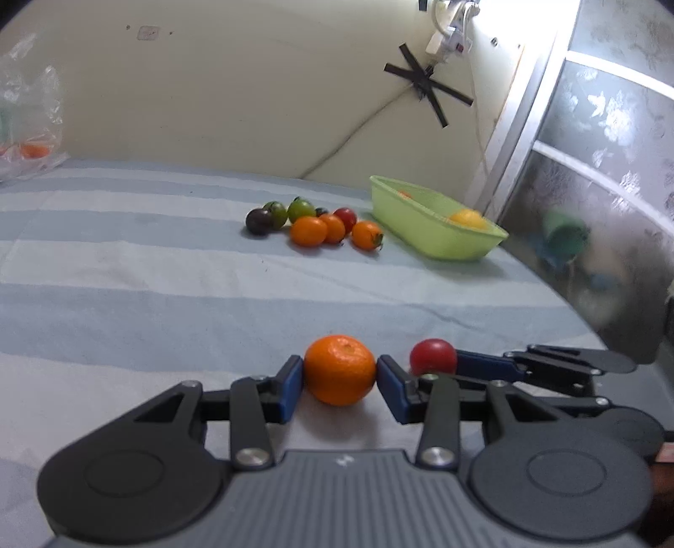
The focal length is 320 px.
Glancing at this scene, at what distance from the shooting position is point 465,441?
15.9 centimetres

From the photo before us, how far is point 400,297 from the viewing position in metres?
0.269

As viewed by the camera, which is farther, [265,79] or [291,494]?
[265,79]

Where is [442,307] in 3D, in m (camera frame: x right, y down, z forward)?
(0.088, 0.014, 0.279)

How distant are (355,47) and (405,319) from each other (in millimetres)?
473

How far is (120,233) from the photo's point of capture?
0.209m

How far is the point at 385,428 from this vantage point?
15.4 centimetres

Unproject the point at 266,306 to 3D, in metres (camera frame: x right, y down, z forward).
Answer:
(-0.053, 0.010, 0.202)

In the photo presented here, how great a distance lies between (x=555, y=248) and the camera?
0.566 m

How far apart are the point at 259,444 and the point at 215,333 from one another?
118mm

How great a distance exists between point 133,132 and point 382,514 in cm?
54.9

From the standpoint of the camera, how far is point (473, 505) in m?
0.044

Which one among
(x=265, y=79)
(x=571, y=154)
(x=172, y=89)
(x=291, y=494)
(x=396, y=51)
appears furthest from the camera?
(x=571, y=154)

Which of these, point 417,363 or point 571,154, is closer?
point 417,363

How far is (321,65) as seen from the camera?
0.422 metres

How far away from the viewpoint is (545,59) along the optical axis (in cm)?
48.3

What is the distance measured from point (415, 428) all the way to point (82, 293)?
21.9 centimetres

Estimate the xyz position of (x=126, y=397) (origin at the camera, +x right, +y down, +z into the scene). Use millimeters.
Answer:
(-102, 49, 113)

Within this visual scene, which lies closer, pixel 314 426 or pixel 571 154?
pixel 314 426

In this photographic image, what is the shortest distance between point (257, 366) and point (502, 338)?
0.742 feet

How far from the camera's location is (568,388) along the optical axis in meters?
0.154

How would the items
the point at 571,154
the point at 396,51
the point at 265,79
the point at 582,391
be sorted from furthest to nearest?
1. the point at 571,154
2. the point at 396,51
3. the point at 265,79
4. the point at 582,391

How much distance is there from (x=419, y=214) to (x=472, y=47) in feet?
1.578
